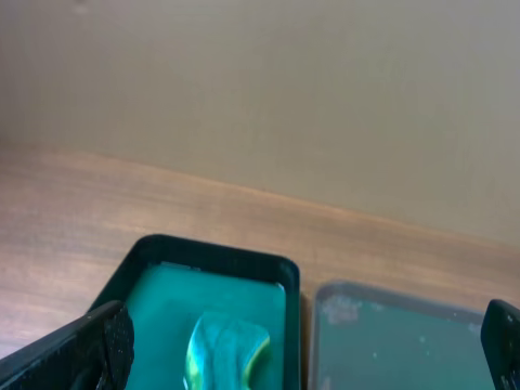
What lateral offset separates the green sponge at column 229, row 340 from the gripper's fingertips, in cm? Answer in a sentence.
The side offset from the fingertips to the green sponge at column 229, row 340 works out to 7.1 centimeters to the left.
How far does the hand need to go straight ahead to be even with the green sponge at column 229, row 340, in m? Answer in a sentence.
Measured along the approach axis, the fingertips are short of the green sponge at column 229, row 340 by 0.155 meters.
